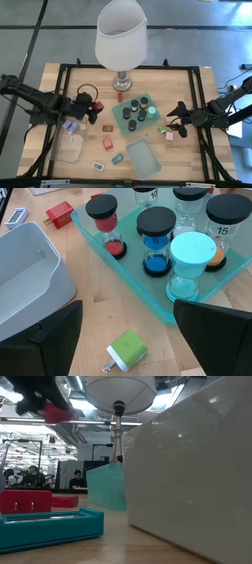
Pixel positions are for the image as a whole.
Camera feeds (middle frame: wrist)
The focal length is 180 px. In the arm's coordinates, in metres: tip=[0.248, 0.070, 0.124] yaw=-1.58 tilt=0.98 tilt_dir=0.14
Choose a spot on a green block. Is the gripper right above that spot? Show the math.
Green block: at (126, 348)
Where the gripper would land: (145, 349)
Offset right in the image ≈ -0.021 m
Offset up in the image ≈ 0.001 m
Image right, in the arm's axes = (cos(yaw), sin(yaw)) = (cos(-1.58), sin(-1.58)) = (-0.009, -1.000)
Image up, in the arm's axes = (-sin(yaw), cos(yaw)) = (1.000, -0.009)
Move = offset right × image right + offset up × image up = -0.021 × (-0.009, -1.000) + 0.001 × (1.000, -0.009) = (0.001, 0.021) m
New position = tip + move = (0.248, 0.070) + (0.001, 0.021) = (0.249, 0.091) m
Length of the move = √(0.001² + 0.021²) = 0.021 m
Lined up (within 0.02 m)? 0.021 ≥ 0.02, so no
